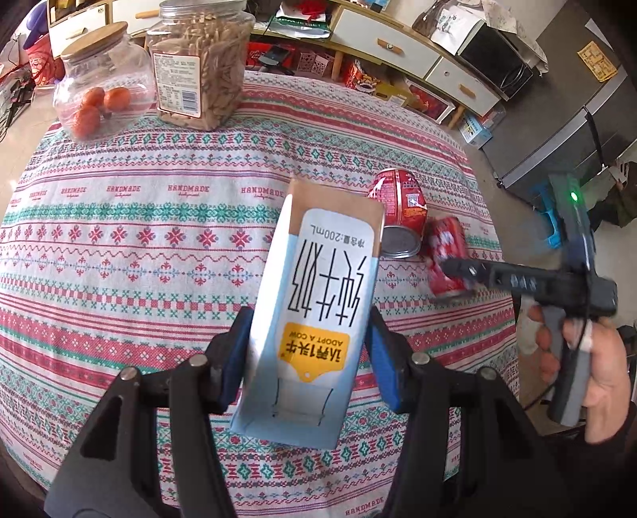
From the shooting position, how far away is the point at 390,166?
0.294 meters

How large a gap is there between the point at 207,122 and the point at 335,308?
0.230 meters

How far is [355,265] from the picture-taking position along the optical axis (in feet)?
0.337

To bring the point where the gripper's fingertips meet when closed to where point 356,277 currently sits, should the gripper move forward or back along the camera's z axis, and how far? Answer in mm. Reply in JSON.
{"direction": "back", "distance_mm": 29}

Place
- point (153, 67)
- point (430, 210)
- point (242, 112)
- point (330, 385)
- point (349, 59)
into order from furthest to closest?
1. point (349, 59)
2. point (430, 210)
3. point (242, 112)
4. point (153, 67)
5. point (330, 385)

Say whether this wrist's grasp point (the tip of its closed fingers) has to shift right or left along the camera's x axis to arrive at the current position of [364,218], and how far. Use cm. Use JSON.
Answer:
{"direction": "right", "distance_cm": 2.6}

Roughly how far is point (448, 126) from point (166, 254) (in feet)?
4.987

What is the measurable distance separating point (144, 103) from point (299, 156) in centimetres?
21.9

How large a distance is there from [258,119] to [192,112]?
0.078m

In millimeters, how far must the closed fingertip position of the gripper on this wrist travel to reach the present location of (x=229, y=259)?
87

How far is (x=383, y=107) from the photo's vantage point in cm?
35.2

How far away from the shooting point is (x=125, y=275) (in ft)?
0.510

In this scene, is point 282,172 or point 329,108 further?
point 329,108

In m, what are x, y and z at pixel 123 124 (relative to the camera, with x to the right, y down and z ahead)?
(-0.219, -0.151, 0.200)

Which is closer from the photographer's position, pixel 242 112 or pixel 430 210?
pixel 242 112

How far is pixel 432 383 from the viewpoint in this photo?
0.200 ft

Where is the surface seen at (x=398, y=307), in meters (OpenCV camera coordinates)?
(0.088, 0.054, 0.222)

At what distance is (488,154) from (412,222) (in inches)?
58.50

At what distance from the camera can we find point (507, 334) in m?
0.266

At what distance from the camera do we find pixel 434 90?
2.970 ft

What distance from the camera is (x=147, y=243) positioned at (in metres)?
0.171

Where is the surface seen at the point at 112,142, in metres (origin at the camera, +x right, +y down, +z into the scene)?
(-0.219, -0.123, 0.189)

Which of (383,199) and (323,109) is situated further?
(323,109)

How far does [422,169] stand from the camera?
31.9 cm

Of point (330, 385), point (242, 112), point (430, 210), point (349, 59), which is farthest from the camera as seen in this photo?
point (349, 59)

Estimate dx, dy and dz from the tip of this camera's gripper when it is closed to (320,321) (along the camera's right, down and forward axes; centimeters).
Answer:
(0.5, -0.6, -3.5)

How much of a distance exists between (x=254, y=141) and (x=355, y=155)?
12.3 cm
